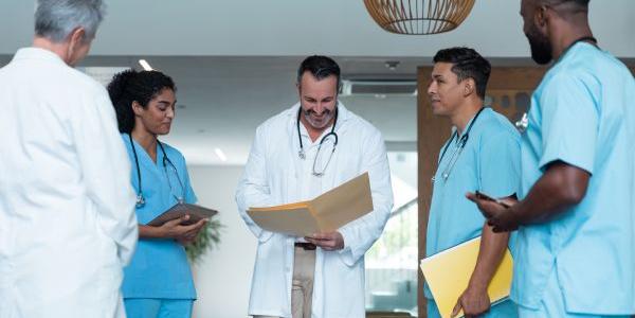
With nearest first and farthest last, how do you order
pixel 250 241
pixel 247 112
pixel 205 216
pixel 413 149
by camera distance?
pixel 205 216, pixel 247 112, pixel 413 149, pixel 250 241

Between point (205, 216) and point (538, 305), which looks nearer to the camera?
point (538, 305)

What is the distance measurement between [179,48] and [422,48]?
4.82 ft

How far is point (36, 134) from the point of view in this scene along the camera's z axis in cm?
216

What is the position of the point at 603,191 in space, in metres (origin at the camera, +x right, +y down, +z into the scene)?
(0.60, 0.07, 2.02)

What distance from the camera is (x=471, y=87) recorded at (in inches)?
116

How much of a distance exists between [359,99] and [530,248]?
6.26 m

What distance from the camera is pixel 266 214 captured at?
2.85 meters

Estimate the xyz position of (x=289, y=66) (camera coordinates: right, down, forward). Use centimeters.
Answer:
(-19, -63, 660)

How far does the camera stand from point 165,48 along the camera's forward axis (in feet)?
19.1

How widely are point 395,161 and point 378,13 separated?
7.48 metres

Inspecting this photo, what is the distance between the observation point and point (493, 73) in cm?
594

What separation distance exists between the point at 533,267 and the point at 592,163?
0.26 metres

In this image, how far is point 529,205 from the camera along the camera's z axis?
2016 millimetres

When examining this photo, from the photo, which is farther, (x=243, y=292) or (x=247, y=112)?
(x=243, y=292)

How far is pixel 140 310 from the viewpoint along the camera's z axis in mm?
3012

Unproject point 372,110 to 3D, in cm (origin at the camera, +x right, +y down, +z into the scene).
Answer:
(51, -45, 897)

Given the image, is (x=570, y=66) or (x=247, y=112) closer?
(x=570, y=66)

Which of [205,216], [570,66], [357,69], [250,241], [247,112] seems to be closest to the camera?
[570,66]

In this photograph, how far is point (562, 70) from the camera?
6.66ft

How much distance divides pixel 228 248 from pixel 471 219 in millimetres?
11796

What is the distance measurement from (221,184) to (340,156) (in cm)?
1150

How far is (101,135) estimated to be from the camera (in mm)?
2160
